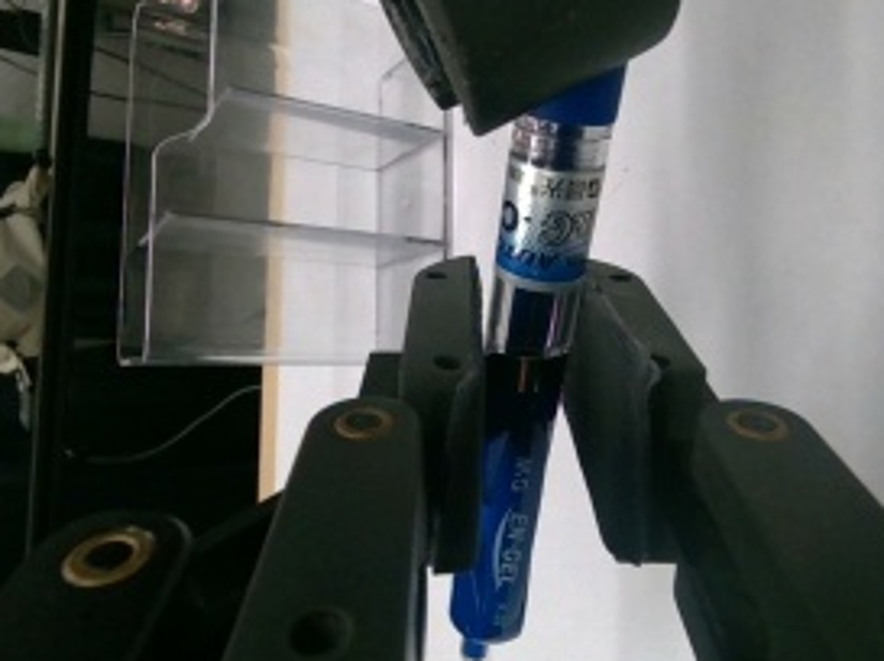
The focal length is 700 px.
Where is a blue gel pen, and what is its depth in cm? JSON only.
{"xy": [558, 150], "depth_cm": 7.5}
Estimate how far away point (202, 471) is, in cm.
151.1
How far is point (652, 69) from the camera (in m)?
0.179
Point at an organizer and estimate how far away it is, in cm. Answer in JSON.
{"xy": [286, 124], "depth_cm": 22.4}
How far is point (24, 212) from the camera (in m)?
1.060
